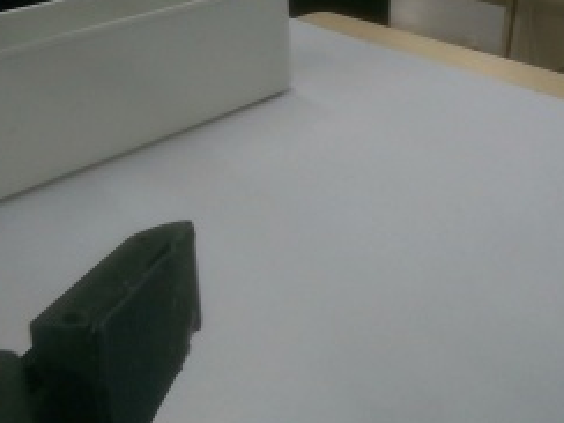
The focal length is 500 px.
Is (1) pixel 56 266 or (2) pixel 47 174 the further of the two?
(2) pixel 47 174

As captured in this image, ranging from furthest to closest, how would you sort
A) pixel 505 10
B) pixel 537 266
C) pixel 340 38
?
pixel 505 10 > pixel 340 38 > pixel 537 266

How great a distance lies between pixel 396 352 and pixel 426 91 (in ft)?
0.903

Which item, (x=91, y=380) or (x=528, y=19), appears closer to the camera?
(x=91, y=380)

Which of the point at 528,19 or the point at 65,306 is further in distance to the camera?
the point at 528,19

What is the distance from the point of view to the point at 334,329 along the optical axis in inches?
9.31

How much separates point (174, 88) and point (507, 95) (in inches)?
10.54

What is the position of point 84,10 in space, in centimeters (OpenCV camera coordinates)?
(-15.8, -16.3, 42.8)

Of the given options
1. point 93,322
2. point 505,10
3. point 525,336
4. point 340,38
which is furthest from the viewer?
point 505,10

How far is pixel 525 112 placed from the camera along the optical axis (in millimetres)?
377

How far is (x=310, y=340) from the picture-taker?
0.234 m

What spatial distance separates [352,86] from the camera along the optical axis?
44.8 cm

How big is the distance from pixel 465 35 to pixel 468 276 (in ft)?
6.747

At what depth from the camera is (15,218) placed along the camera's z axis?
346mm

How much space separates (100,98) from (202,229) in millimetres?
127

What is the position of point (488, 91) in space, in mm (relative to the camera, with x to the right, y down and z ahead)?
(178, -103, 413)

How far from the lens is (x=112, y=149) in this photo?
38.5 cm

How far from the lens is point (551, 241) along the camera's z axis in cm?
26.1

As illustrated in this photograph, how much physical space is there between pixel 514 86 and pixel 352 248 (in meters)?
0.245

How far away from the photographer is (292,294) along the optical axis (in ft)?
0.848

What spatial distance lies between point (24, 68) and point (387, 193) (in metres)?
0.238

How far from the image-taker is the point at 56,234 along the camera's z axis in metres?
0.326

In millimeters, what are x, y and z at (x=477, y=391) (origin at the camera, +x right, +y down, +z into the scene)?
(81, 75, 199)
